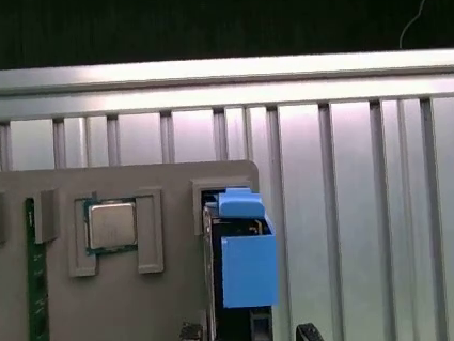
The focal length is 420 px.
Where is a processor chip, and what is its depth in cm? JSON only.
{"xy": [109, 226], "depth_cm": 29.3}
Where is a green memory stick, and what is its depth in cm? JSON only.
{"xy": [38, 306], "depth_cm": 28.6}
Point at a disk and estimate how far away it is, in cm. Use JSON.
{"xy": [240, 257], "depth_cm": 15.6}
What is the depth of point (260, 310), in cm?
16.2
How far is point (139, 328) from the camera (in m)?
0.30
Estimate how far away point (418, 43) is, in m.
1.16
